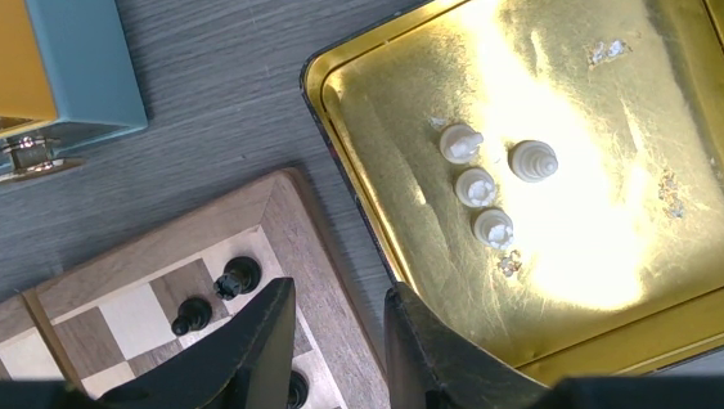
<question>which is nearer, pixel (579, 88) or pixel (22, 279)
Use a full sentence.</question>
<answer>Looking at pixel (579, 88) and pixel (22, 279), the camera sits closer to pixel (579, 88).</answer>
<question>which is nearer, pixel (414, 180) or pixel (46, 1)
Use a full sentence.</question>
<answer>Looking at pixel (414, 180) and pixel (46, 1), the camera sits closer to pixel (46, 1).</answer>
<question>Measure the straight-line distance from pixel (414, 180) to pixel (57, 344). Tell me briefly.</question>
<answer>distance from pixel (414, 180) to pixel (57, 344) is roughly 8 inches</answer>
<question>How much distance separates the camera from pixel (80, 351)? Tell me briefly.</question>
<answer>Looking through the camera, pixel (80, 351) is about 11 inches away.</answer>
<question>Compute the depth of pixel (506, 90) in camera coordinates. Tell me briefly.</question>
<answer>The camera's distance to pixel (506, 90) comes out to 10 inches.</answer>
